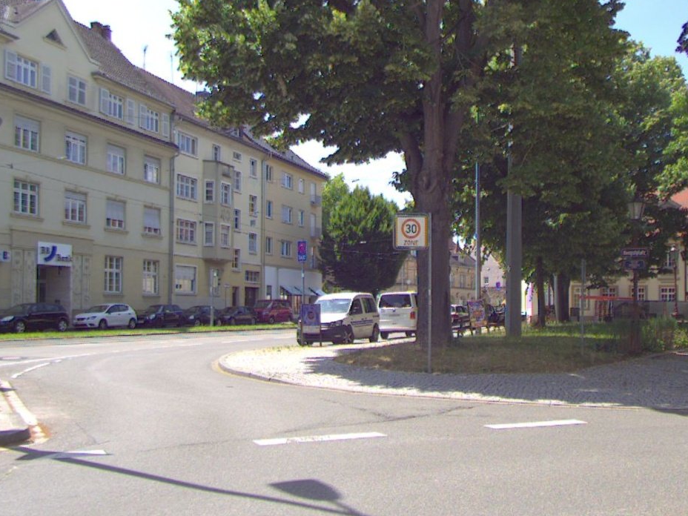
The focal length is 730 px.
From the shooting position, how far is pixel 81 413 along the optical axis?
27.5ft

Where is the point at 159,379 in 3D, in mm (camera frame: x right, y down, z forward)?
(-3069, 1950, 12052)

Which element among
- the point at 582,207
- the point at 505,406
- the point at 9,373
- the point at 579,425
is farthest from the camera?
the point at 582,207

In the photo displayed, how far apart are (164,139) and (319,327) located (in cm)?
3101

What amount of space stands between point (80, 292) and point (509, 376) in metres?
36.1

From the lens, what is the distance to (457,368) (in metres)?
13.5

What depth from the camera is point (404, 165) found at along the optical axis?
54.7ft

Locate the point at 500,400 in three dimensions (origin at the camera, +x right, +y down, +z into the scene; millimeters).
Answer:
(2272, 1984, 10501)

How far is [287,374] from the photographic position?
44.3 feet

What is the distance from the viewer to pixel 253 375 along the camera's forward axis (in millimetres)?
13352

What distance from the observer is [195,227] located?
55.1m

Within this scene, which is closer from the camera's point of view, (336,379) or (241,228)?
(336,379)

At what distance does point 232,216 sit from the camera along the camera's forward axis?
60.5m

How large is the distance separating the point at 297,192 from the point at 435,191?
55.8 meters

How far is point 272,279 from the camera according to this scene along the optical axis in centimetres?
6639

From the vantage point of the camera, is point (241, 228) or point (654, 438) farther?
point (241, 228)

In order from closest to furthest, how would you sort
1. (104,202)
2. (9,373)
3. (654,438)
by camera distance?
(654,438)
(9,373)
(104,202)

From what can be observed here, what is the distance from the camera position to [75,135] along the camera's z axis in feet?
144

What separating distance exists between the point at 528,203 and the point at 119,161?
30418mm

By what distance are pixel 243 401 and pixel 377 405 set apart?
1.85 meters

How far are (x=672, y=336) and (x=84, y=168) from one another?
3505 cm

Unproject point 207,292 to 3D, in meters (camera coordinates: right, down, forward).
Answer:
(-10.61, 2.59, 56.33)

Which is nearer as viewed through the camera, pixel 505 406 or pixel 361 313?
pixel 505 406
